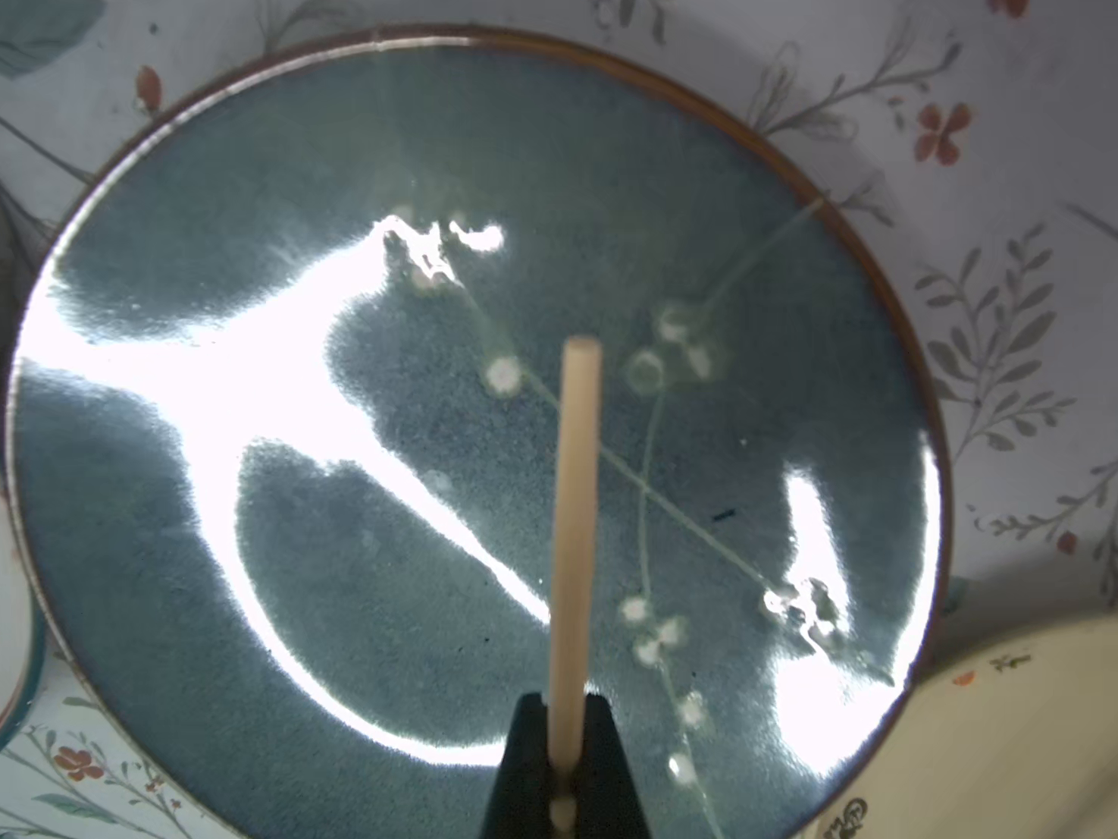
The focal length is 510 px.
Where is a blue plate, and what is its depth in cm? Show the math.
Location: (324, 278)
Opposite edges: (12, 481), (942, 442)
Span in pixels = √((942 − 12)² + (481 − 442)²) = 931 px
Actual span ≈ 20.1 cm
Depth = focal length × actual span / span in pixels = 510 × 20.1 / 931 = 11.0 cm
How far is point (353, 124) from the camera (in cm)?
9.3
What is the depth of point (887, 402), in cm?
10.4
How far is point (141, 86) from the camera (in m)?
0.11
